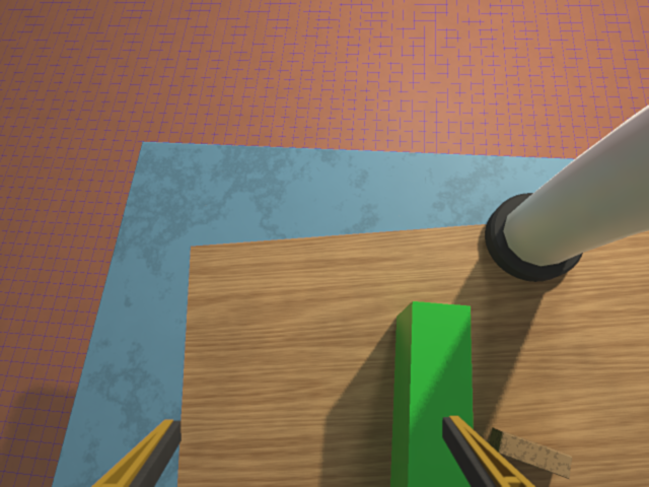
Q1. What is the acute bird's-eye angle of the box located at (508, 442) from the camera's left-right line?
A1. 19°.

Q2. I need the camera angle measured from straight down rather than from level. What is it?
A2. 18°.

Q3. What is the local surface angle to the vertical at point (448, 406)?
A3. 90°.

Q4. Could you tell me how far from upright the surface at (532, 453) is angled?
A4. 90°.

